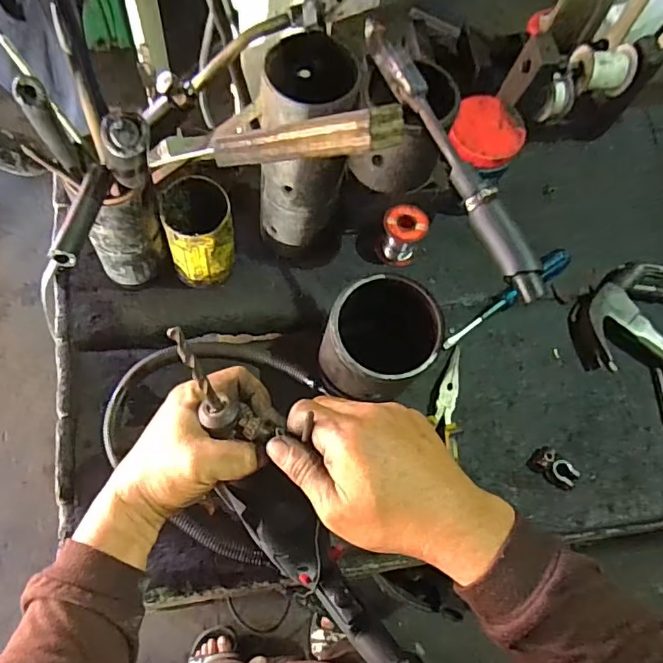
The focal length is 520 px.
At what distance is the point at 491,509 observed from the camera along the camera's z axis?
31.0 cm

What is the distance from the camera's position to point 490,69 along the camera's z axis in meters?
0.927

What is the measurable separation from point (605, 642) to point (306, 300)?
458mm

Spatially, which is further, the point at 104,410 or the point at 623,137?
the point at 623,137

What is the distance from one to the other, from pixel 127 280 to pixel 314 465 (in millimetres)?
380

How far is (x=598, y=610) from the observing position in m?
0.286

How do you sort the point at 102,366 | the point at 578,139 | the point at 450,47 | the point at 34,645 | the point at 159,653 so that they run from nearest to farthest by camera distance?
1. the point at 34,645
2. the point at 102,366
3. the point at 578,139
4. the point at 450,47
5. the point at 159,653

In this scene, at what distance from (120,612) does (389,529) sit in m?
0.185

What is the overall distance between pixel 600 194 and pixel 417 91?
391 mm

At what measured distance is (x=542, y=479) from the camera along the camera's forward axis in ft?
1.927

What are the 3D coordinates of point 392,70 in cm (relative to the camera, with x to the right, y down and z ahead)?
(4.8, -21.4, 47.4)

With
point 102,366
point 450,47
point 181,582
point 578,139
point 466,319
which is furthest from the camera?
point 450,47

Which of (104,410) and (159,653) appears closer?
(104,410)

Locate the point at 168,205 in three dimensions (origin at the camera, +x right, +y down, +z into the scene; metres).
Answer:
(-0.181, -0.135, 0.580)

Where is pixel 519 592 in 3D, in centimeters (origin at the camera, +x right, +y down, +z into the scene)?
(10.5, 14.8, 28.6)

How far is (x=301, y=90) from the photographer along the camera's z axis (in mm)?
540

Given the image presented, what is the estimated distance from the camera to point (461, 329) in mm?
650

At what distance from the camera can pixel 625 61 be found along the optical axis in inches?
25.80

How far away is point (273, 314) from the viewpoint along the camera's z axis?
0.634m

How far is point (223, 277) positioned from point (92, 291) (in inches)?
6.15

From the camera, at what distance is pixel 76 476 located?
521 mm

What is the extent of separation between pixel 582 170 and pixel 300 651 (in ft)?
3.599

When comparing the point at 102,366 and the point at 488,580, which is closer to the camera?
the point at 488,580
